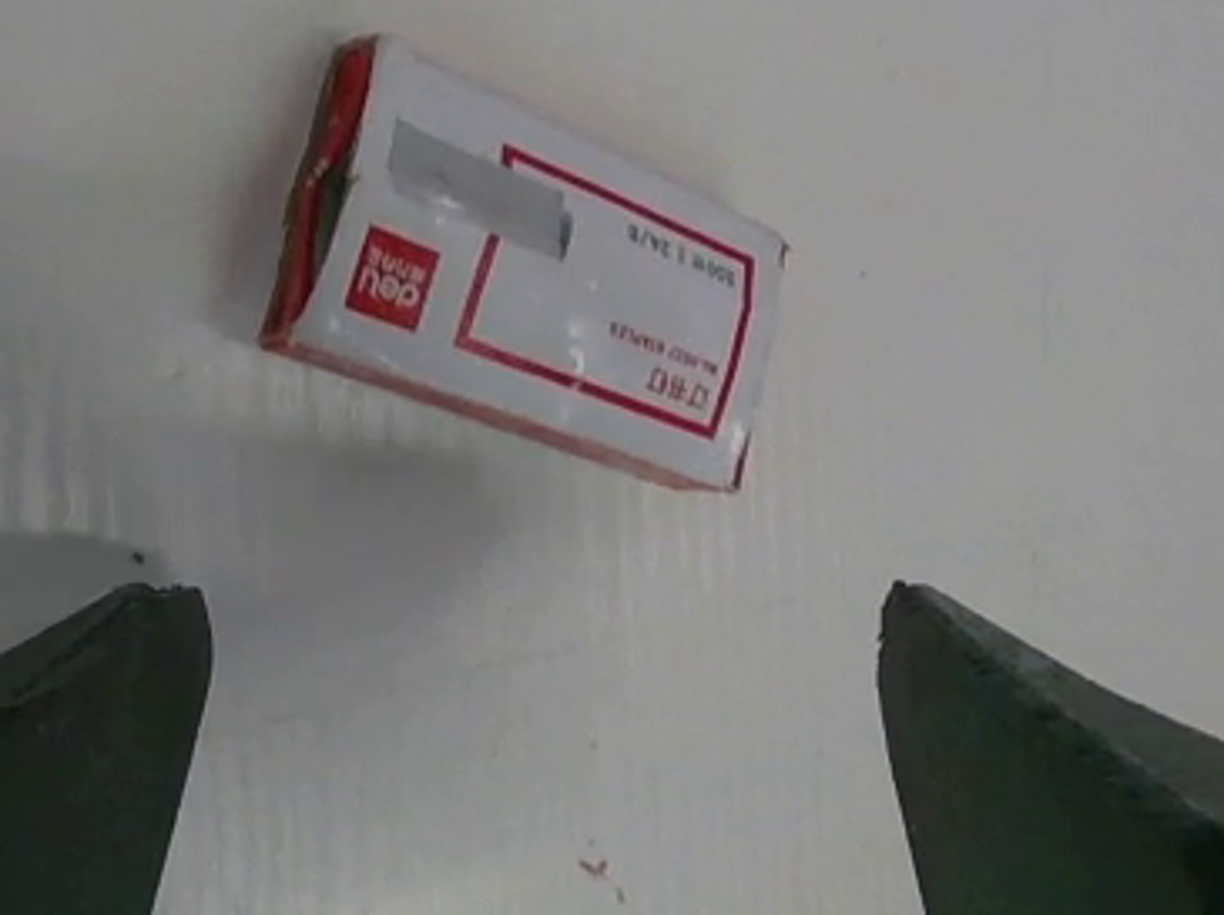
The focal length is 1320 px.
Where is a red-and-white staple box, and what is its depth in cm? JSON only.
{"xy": [524, 266], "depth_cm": 16.4}
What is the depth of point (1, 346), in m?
0.144
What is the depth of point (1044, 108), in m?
0.231
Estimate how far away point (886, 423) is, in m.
0.219
